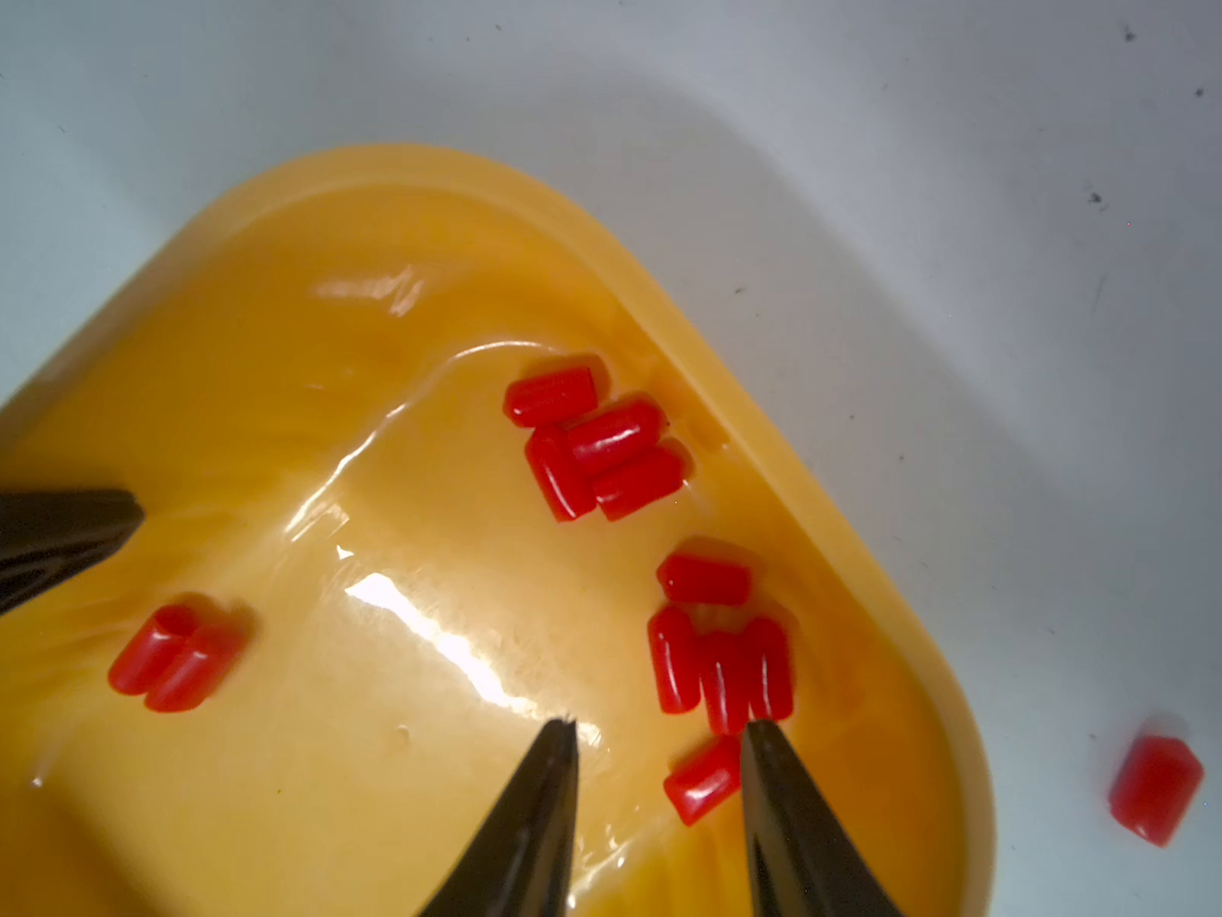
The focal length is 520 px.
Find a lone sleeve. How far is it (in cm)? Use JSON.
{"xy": [1156, 790], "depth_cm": 13.1}
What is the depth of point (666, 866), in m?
0.144
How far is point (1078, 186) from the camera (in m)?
0.136
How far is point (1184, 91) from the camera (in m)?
0.134
